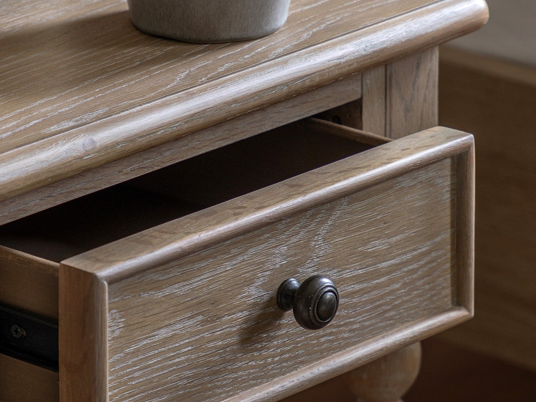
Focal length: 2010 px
Width of the round knob near (x=310, y=300) greater than 6 centimeters? True or false?
False
How far from the camera would you say the round knob near (x=310, y=300) is, in cm? Just the number.
113.8
The drawer box near (x=224, y=275) — depth, in cm? Just the number.
111.0
